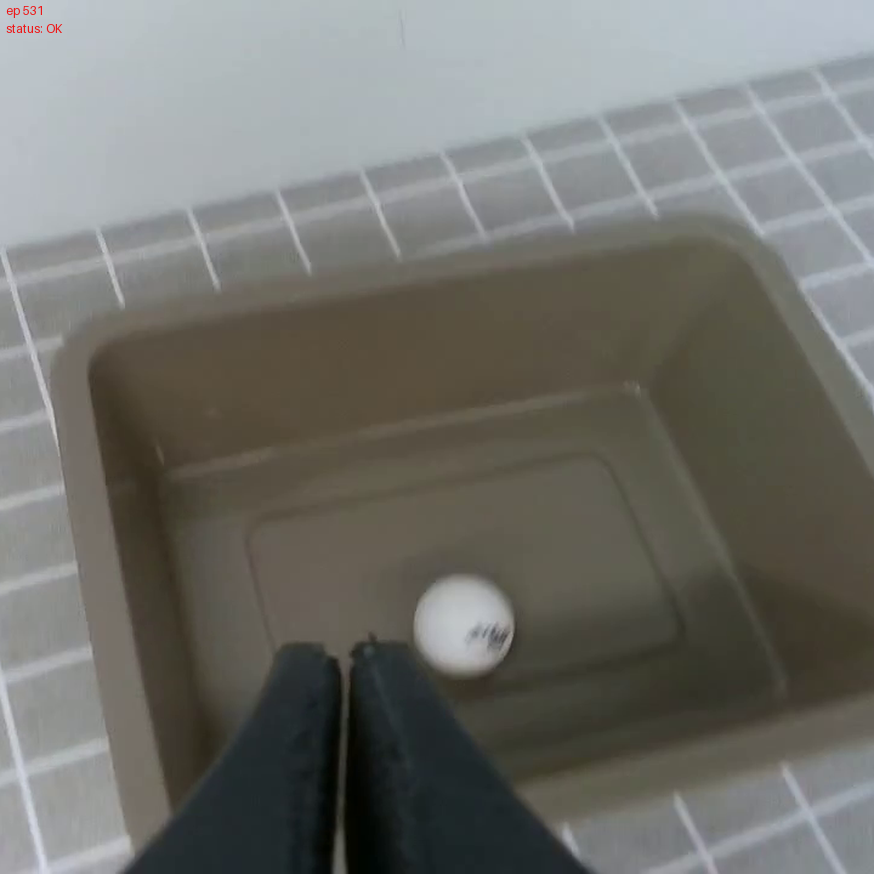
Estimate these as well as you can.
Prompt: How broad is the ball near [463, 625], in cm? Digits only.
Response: 4.2

